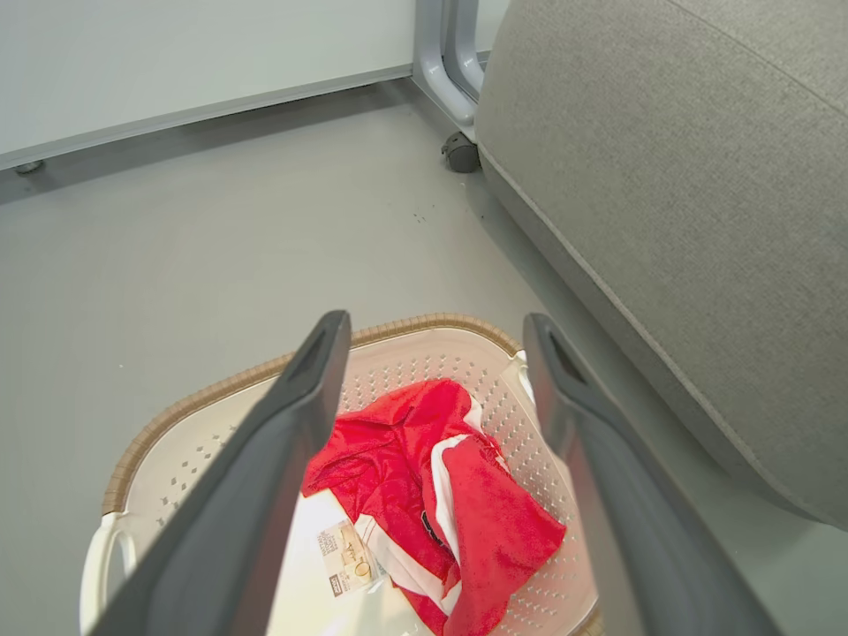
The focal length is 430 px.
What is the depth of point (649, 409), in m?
0.479
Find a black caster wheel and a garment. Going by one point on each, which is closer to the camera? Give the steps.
Black caster wheel: pixel (460, 151), depth: about 64.7 cm
Garment: pixel (460, 535), depth: about 30.4 cm
Depths: 30.4 < 64.7
Closer to the camera: garment
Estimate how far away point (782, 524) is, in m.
0.423
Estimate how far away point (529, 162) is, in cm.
45.7
